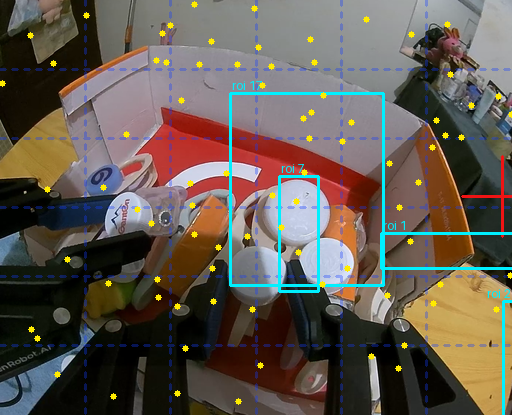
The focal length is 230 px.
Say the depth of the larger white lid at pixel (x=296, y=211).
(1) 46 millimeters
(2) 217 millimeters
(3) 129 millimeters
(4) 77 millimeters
3
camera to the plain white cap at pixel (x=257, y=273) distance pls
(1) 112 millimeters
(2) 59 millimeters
1
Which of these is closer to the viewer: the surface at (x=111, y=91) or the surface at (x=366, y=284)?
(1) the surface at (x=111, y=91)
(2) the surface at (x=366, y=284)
2
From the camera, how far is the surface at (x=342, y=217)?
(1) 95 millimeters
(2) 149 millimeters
2
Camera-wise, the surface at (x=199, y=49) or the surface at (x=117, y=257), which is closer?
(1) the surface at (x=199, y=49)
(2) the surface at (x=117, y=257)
2
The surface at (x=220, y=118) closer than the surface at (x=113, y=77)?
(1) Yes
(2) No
2
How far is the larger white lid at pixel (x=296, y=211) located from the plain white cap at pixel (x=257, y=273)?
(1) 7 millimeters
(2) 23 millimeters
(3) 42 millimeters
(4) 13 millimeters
3
